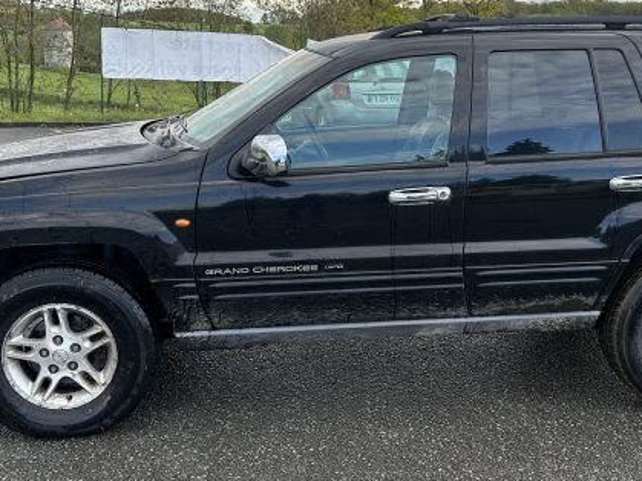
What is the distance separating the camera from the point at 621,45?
356 centimetres

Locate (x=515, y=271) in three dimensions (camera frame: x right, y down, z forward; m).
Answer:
(0.90, 0.15, 3.51)

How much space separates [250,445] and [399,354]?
1.21m

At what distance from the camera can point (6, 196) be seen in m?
3.44

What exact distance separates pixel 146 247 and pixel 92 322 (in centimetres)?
45

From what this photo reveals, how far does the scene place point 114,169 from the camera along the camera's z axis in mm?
3463

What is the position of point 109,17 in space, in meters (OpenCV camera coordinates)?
(-4.77, -5.10, 17.97)

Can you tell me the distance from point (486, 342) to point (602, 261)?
1231 millimetres

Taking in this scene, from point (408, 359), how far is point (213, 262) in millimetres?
1423

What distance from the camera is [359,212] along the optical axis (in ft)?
11.2

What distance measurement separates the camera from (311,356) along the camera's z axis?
4.44 metres

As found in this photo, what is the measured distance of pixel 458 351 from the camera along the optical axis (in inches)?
174

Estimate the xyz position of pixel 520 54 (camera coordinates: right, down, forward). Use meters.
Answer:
(0.94, -0.88, 3.53)

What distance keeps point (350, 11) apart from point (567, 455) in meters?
17.0

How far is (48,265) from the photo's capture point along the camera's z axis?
140 inches

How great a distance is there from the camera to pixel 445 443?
3.43 metres

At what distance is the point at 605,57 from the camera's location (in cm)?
354

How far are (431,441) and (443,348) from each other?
1084 millimetres
